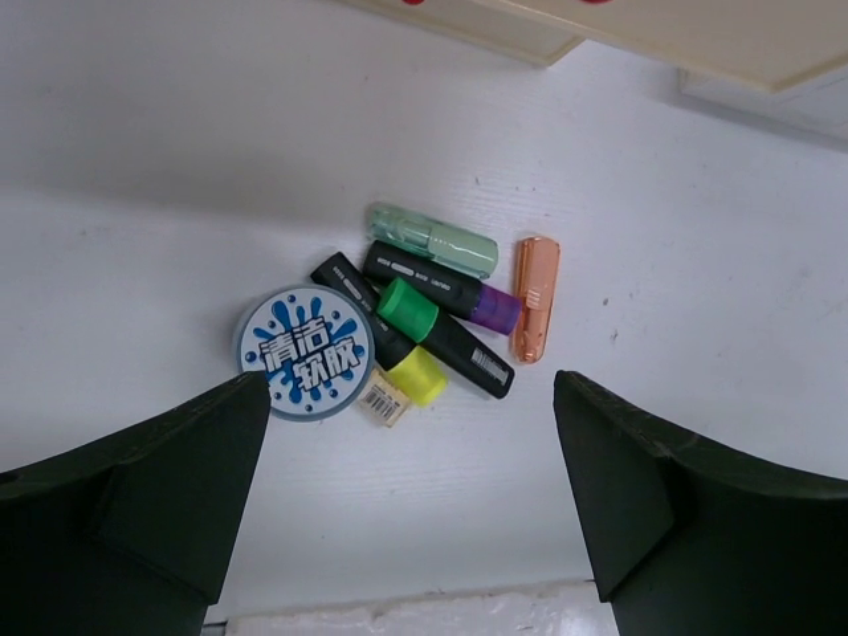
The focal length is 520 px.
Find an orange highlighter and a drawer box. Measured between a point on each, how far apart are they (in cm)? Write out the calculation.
Orange highlighter: pixel (537, 265), depth: about 34.5 cm
Drawer box: pixel (486, 23), depth: about 31.4 cm
Gap across the image: about 14.9 cm
Depth gap = 34.5 - 31.4 = 3.1 cm
Total distance = sqrt(gap across the image^2 + depth gap^2) = sqrt(14.9^2 + 3.1^2) = 15.2 cm
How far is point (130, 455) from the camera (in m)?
0.087
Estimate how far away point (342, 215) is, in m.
0.310
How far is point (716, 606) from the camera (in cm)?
6.9
